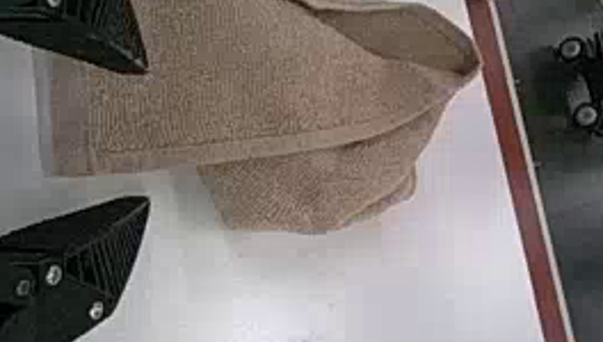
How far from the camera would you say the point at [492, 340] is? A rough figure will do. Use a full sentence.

The z-distance from the camera to the point at [492, 340] is 0.4 m.

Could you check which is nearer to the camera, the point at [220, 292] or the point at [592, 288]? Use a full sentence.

Looking at the point at [220, 292] and the point at [592, 288], what sits nearer the lens is the point at [220, 292].

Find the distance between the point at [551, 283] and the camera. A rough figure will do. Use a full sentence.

The point at [551, 283] appears at a camera distance of 2.7 m.

